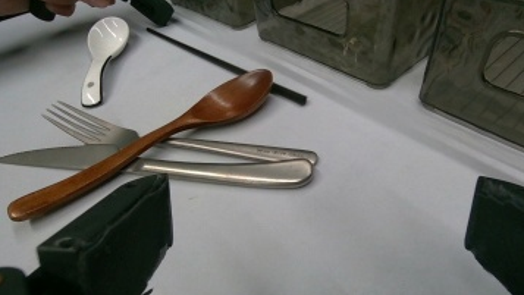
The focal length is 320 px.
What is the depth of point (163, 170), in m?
0.198
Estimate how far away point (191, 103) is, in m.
0.252
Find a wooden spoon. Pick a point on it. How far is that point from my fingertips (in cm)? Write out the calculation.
Where the fingertips would meet: at (311, 180), depth ≈ 11.2 cm
Wooden spoon: at (151, 140), depth ≈ 20.7 cm
Forward = object depth − fingertip depth = 20.7 − 11.2 = 9.5 cm
Right of the fingertips ≈ -9.6 cm
Down from the fingertips ≈ -2.0 cm
Straight-line distance = √(forward² + right² + down²) = √(9.5² + (-9.6)² + (-2.0)²) = 13.7 cm
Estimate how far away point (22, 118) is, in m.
0.266
